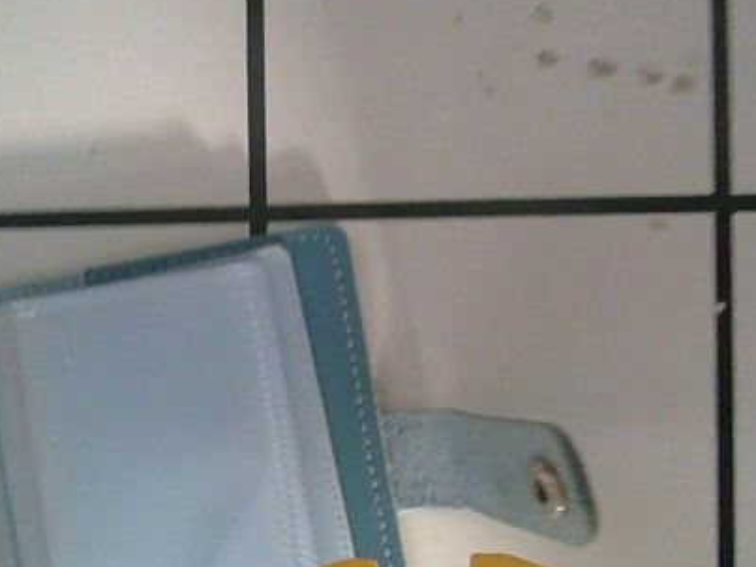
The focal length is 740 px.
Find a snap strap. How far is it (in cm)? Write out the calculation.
Location: (490, 466)
Opposite edges: (386, 448), (592, 491)
Apparent size = √((592 - 386)² + (491 - 448)²) = 210 px
Real size ≈ 4.5 cm
Distance = focal length × real size / apparent size = 740 × 4.5 / 210 = 15.9 cm
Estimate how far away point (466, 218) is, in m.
0.16
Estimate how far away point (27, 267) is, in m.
0.17
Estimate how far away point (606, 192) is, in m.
0.16
